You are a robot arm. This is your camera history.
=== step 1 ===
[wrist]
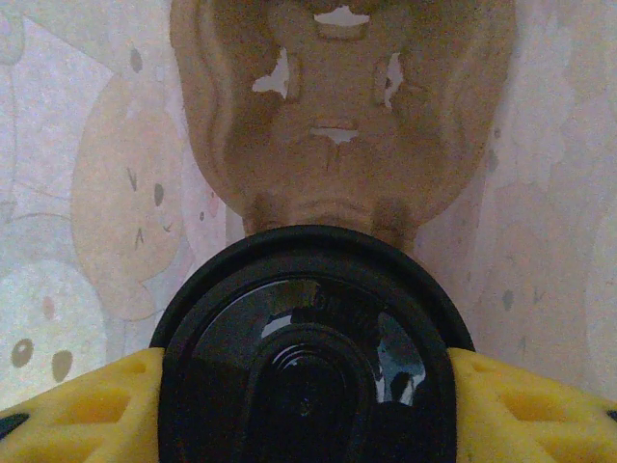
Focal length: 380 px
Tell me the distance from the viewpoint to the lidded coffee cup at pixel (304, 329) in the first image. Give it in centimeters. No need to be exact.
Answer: That's 9 cm.
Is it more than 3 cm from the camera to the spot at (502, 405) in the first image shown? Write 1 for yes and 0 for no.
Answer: 1
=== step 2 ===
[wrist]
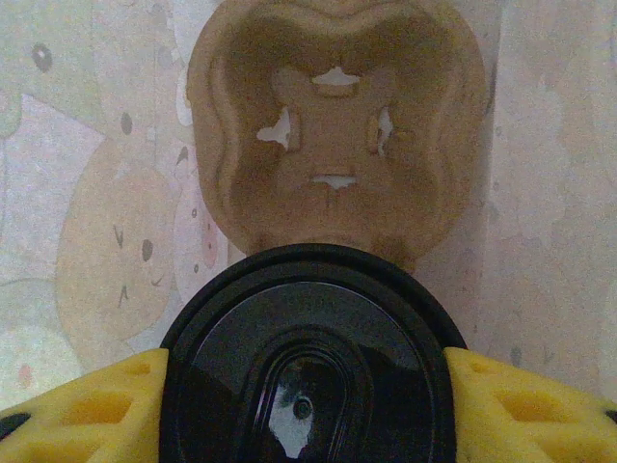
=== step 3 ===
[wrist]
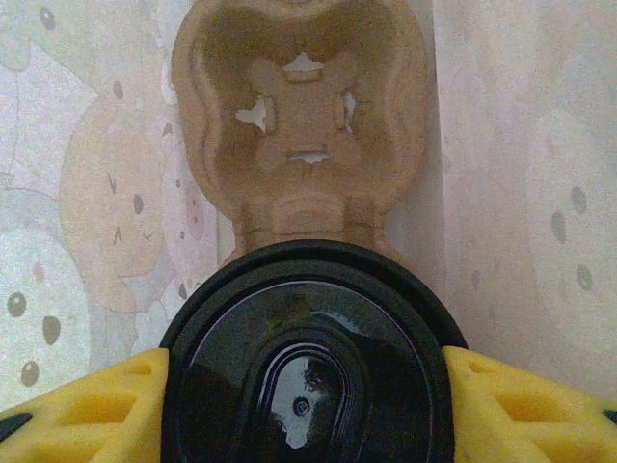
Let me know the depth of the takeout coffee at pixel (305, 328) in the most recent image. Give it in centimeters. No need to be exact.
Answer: 9 cm, roughly.
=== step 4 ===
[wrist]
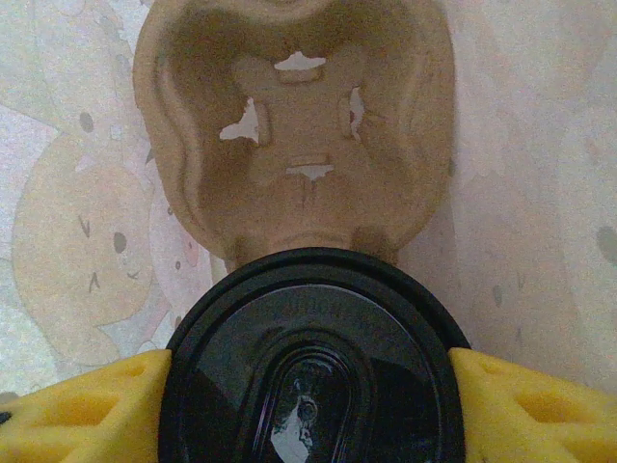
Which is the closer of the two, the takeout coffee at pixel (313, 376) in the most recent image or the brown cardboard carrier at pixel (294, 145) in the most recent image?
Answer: Looks like the takeout coffee.
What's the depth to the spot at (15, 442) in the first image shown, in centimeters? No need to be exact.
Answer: That's 6 cm.
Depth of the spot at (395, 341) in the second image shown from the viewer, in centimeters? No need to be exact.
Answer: 9 cm, roughly.
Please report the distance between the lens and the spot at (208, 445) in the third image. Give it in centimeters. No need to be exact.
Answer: Somewhere near 8 cm.
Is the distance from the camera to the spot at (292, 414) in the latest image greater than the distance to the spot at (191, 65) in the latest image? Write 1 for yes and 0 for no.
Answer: 0
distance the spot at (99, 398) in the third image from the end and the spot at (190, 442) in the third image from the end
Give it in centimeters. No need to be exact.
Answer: Roughly 2 cm in a straight line.
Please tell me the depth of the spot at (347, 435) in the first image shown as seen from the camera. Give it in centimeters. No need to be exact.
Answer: The camera is 8 cm from the spot at (347, 435) in the first image shown.
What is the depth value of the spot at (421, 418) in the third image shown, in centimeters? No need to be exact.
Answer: 8 cm, roughly.
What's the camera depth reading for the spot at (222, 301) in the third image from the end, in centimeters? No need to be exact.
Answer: The spot at (222, 301) in the third image from the end sits about 9 cm away.
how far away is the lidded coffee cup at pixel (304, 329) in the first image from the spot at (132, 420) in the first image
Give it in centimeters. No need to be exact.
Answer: Just about 4 cm.
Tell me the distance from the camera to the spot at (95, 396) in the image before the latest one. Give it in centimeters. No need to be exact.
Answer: 7 cm from the camera.
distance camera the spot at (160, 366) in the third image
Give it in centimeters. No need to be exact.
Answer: Maybe 8 cm.
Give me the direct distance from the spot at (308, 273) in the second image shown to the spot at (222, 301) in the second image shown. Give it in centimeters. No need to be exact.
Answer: Approximately 2 cm.
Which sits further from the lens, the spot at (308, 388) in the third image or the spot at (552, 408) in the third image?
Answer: Probably the spot at (308, 388) in the third image.
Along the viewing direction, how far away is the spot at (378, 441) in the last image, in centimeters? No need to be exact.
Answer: It's roughly 8 cm from the lens.
